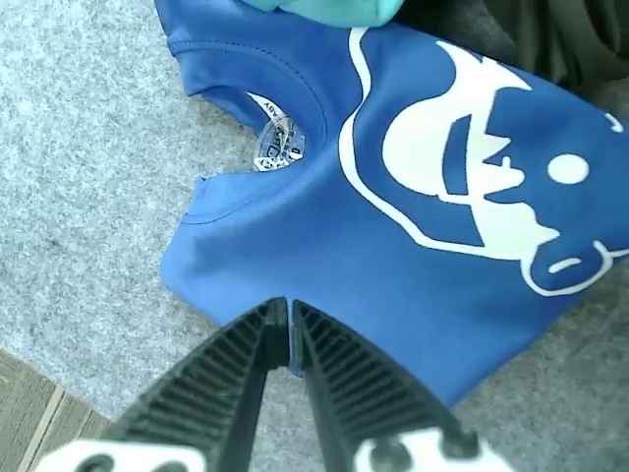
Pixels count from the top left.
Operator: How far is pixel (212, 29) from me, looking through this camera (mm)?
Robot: approx. 190 mm
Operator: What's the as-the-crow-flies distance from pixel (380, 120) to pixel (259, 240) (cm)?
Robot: approx. 7.2 cm
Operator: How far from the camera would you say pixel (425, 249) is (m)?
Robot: approx. 0.178 m
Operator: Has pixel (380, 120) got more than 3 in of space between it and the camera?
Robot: yes
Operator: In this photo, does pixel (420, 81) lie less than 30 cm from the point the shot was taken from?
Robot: yes
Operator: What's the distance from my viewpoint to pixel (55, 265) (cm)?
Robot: approx. 26.2 cm
